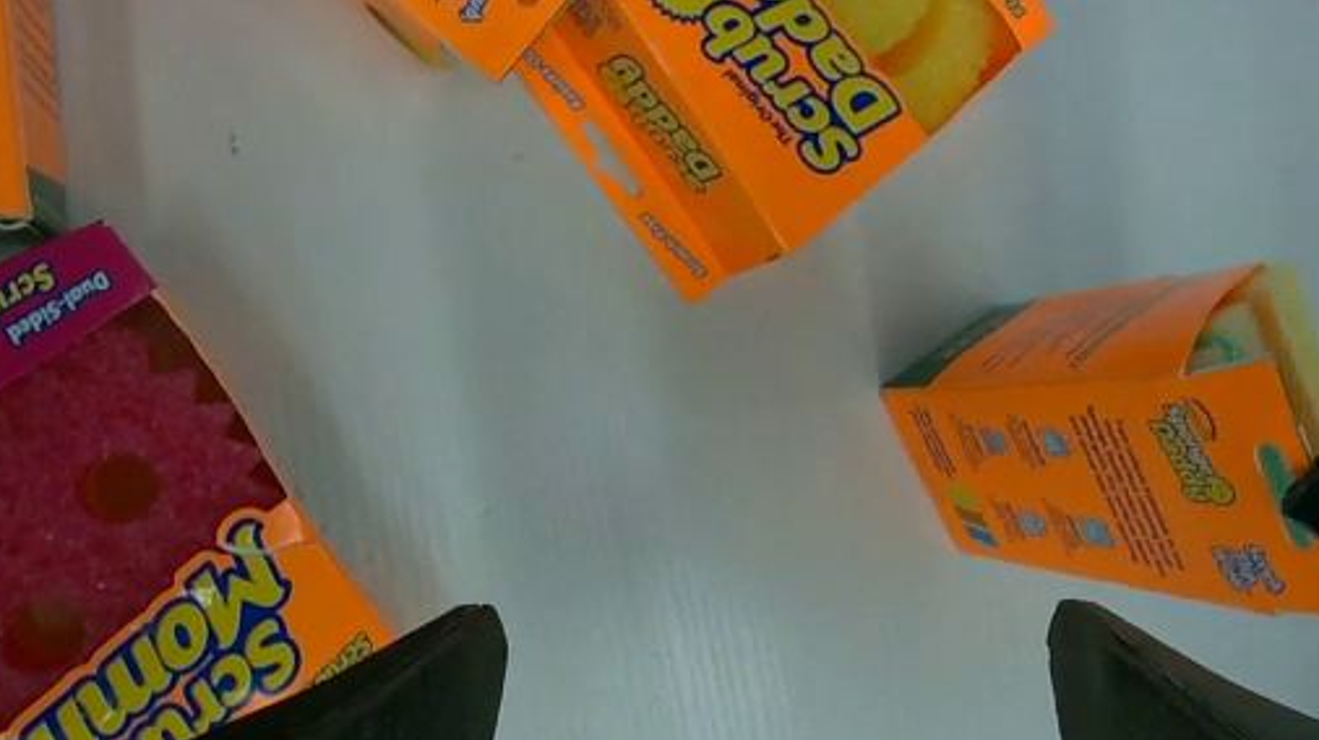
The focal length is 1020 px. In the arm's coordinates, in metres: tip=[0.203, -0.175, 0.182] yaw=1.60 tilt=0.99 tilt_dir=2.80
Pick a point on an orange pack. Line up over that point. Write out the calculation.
Orange pack: pixel (791, 27)
Spot straight below the gripper: (503, 576)
Offset right in the picture ≈ 0.071 m
Offset up in the picture ≈ 0.158 m
Picture right, in the arm's axes = (cos(yaw), sin(yaw)) = (cos(1.60), sin(1.60)) = (-0.029, 1.000)
Picture up, in the arm's axes = (-sin(yaw), cos(yaw)) = (-1.000, -0.029)
Move = offset right * picture right + offset up * picture up = 0.071 * (-0.029, 1.000) + 0.158 * (-1.000, -0.029) = (-0.160, 0.066) m
Target = tip + move = (0.203, -0.175) + (-0.160, 0.066) = (0.043, -0.109) m
Length of the move = sqrt((-0.160)^2 + 0.066^2) = 0.173 m
Lined up already (within 0.02 m)? 0.173 >= 0.02, so no
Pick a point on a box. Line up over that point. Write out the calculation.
Box: pixel (1103, 433)
Spot straight below the gripper: (503, 576)
Offset right in the picture ≈ 0.134 m
Offset up in the picture ≈ 0.038 m
Picture right, in the arm's axes = (cos(yaw), sin(yaw)) = (cos(1.60), sin(1.60)) = (-0.029, 1.000)
Picture up, in the arm's axes = (-sin(yaw), cos(yaw)) = (-1.000, -0.029)
Move = offset right * picture right + offset up * picture up = 0.134 * (-0.029, 1.000) + 0.038 * (-1.000, -0.029) = (-0.042, 0.133) m
Target = tip + move = (0.203, -0.175) + (-0.042, 0.133) = (0.161, -0.042) m
Length of the move = sqrt((-0.042)^2 + 0.133^2) = 0.139 m
Lined up already (within 0.02 m)? 0.139 >= 0.02, so no
